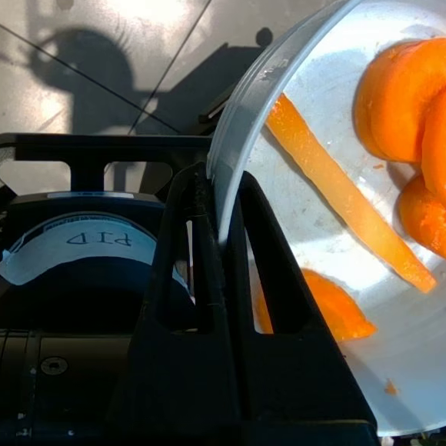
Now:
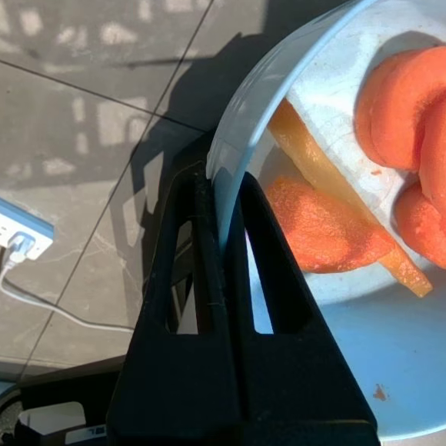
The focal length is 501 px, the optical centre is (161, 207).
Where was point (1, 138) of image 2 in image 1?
out of view
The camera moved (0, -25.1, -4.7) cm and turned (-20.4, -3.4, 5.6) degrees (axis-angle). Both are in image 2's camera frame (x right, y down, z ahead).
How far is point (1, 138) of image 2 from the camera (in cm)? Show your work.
Same point in image 1: out of view, so can't triangulate
Depth by eye ≈ 65.6 cm
